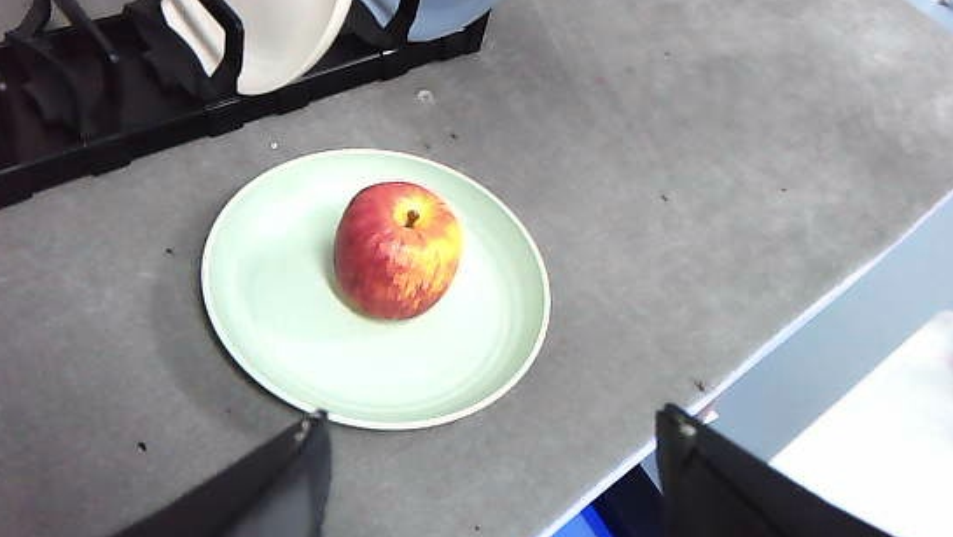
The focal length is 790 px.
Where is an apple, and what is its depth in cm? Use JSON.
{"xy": [397, 251], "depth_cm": 42.3}
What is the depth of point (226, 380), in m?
0.426
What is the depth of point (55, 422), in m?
0.391
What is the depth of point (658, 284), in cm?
54.5
